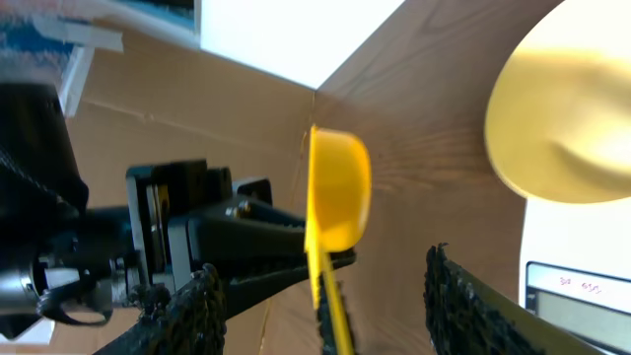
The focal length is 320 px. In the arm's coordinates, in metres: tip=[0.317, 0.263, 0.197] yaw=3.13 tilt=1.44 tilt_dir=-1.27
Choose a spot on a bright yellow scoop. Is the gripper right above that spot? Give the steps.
Bright yellow scoop: at (338, 193)
Going straight down, the gripper lands at: (315, 294)
Gap right in the picture ≈ -0.006 m, ignoring height (the point only appears right of the landing spot because of the viewpoint)
Gap up in the picture ≈ 0.051 m
Picture right, in the arm's axes = (cos(yaw), sin(yaw)) = (cos(3.13), sin(3.13)) = (-1.000, 0.012)
Picture up, in the arm's axes = (-sin(yaw), cos(yaw)) = (-0.012, -1.000)
Move = gap right * picture right + gap up * picture up = -0.006 * (-1.000, 0.012) + 0.051 * (-0.012, -1.000) = (0.005, -0.051) m
New position = tip + move = (0.317, 0.263) + (0.005, -0.051) = (0.322, 0.212) m
Length of the move = sqrt(0.005^2 + (-0.051)^2) = 0.051 m
Lined up (within 0.02 m)? 0.051 >= 0.02, so no
